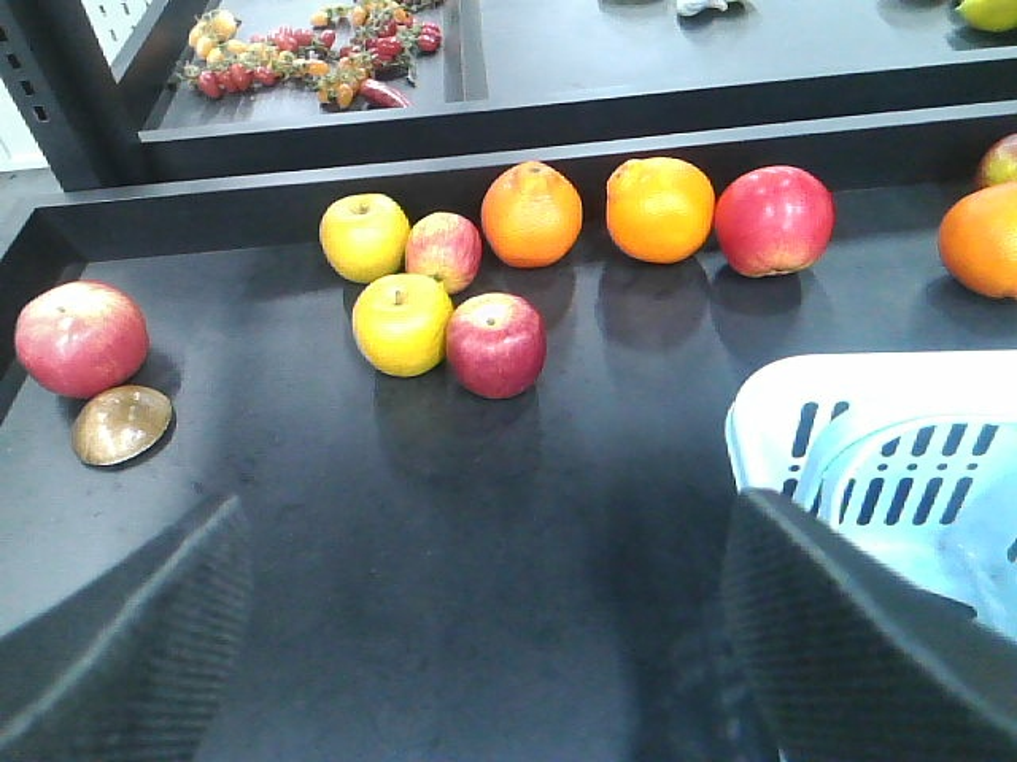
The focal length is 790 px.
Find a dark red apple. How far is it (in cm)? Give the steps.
Pixel: (83, 332)
Opposite edges: (58, 285), (104, 388)
Span in pixels = √((104 - 58)² + (388 - 285)²) = 113 px
Actual span ≈ 8.8 cm
Distance from the camera = focal length × actual span / span in pixels = 790 × 8.8 / 113 = 61.5 cm
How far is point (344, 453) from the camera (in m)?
0.587
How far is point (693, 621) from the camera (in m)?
0.473
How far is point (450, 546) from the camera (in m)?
0.522
